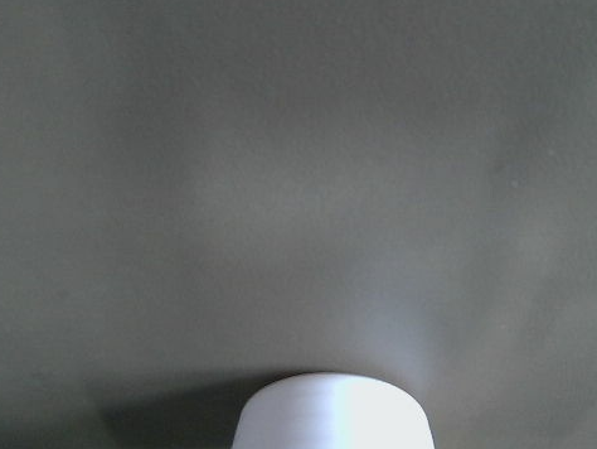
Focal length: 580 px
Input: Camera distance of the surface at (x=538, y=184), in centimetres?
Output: 11.1 cm
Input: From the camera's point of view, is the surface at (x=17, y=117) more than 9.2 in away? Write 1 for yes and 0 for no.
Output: 0
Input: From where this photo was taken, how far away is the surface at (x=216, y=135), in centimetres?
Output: 10.6 cm
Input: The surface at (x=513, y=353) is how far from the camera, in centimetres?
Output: 15.7 cm
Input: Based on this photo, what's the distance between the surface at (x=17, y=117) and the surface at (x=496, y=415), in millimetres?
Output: 161 mm
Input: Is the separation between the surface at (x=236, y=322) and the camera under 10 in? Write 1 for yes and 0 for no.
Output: 1
